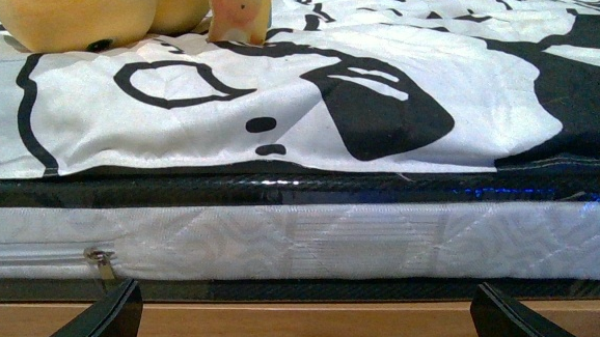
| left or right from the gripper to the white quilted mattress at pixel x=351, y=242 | Right |
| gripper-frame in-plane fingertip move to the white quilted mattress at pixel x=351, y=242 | 3.8 cm right, then 6.1 cm down |
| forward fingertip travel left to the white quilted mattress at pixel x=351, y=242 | 11.4 cm |
